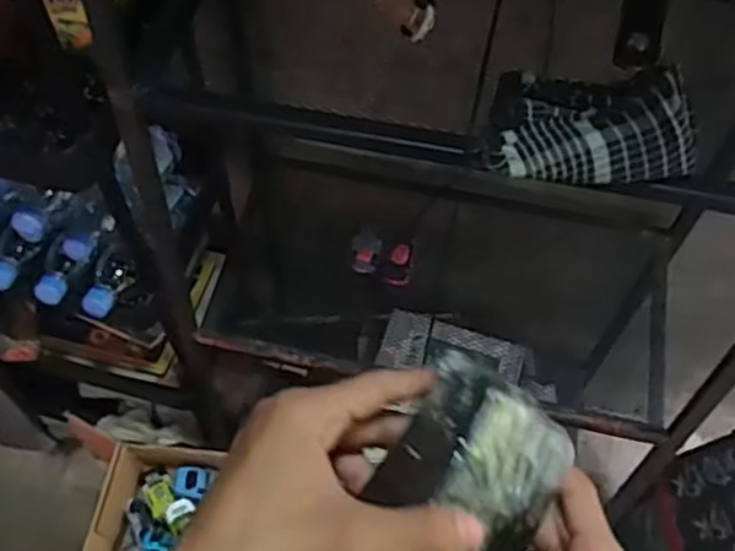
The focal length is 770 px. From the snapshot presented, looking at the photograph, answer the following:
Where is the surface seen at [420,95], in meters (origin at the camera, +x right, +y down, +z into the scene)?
(0.062, -0.215, 0.906)

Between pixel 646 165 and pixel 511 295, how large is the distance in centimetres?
106.7

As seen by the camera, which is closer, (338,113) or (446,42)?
(446,42)

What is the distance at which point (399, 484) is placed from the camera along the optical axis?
0.324 m

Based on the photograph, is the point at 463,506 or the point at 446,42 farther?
the point at 446,42

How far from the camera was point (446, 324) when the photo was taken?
4.203ft

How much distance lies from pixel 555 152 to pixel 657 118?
7.5cm

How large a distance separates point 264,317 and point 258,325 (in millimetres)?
19

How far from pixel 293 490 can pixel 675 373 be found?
2.814ft

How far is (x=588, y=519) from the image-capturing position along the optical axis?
0.342 m

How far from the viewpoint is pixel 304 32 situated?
880 millimetres

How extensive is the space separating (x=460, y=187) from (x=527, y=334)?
0.672m

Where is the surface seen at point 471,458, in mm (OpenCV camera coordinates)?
(42, 73, 314)

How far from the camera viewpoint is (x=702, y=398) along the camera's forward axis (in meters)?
0.794

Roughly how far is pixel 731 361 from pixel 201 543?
0.596 meters

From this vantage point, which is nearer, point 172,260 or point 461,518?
point 461,518

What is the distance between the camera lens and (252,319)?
1397 mm

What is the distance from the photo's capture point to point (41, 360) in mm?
1200

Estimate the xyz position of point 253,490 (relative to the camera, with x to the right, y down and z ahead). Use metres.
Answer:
(-0.042, 0.079, 0.291)

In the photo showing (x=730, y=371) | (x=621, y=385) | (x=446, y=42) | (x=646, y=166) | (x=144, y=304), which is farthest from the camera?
(x=621, y=385)

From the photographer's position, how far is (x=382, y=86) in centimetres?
91.9

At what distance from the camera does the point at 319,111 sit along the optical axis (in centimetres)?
100.5

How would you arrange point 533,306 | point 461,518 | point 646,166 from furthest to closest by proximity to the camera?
1. point 533,306
2. point 646,166
3. point 461,518
